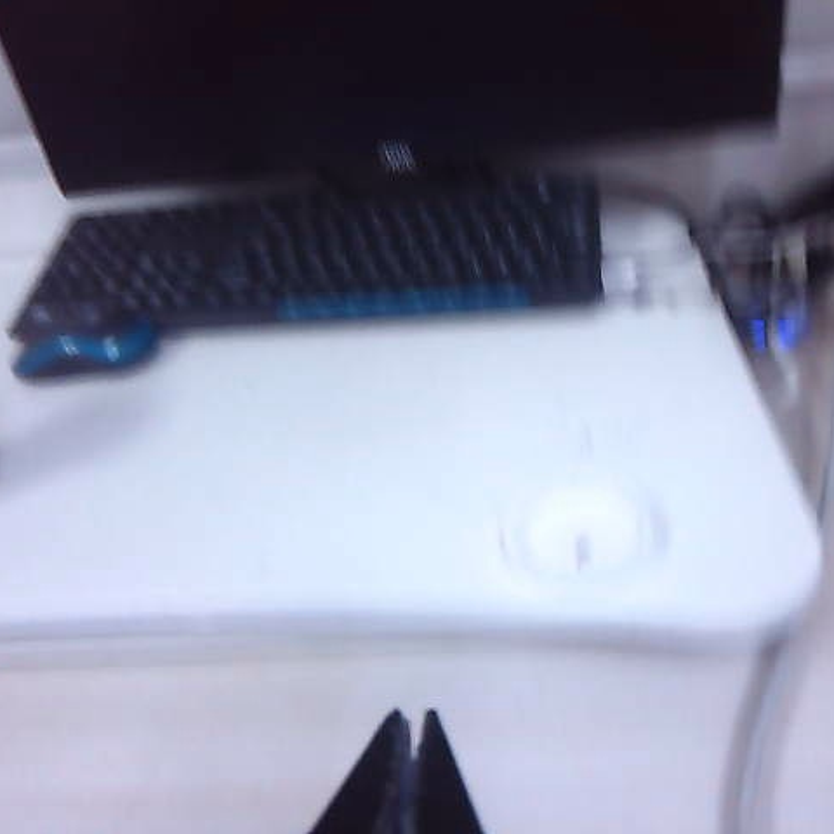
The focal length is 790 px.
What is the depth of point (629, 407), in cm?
45.4
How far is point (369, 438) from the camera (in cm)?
45.4
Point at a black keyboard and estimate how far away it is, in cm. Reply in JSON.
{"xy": [496, 244], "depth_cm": 57.8}
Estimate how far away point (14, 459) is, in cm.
47.2
